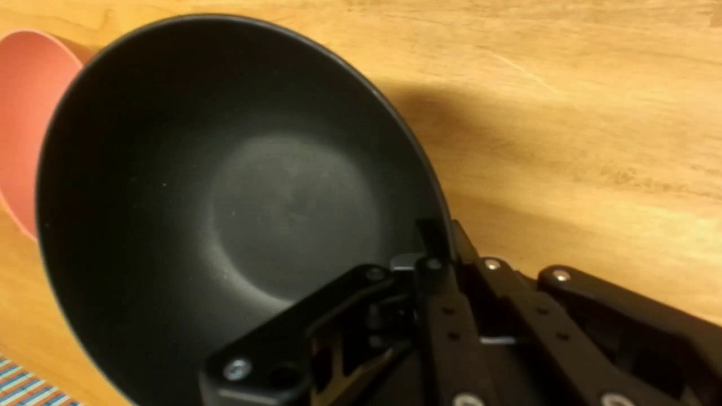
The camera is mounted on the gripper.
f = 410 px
[request] What is the distance between the camera and the spot at (x=664, y=56) in mm? No need to be exact.
[reply] 203
[request] Which is the more faraway one, the spot at (x=169, y=42) or the spot at (x=568, y=103)?
[reply] spot at (x=568, y=103)
[request] Give the depth of the spot at (x=519, y=305) relative to the camera. In mm, please. No need to be exact.
[reply] 100
[request] between the spot at (x=303, y=100) and the spot at (x=271, y=174) which is further from camera
[reply] spot at (x=271, y=174)
[request] Quick one: depth of the spot at (x=221, y=137) in mm? No need to be exact.
[reply] 213
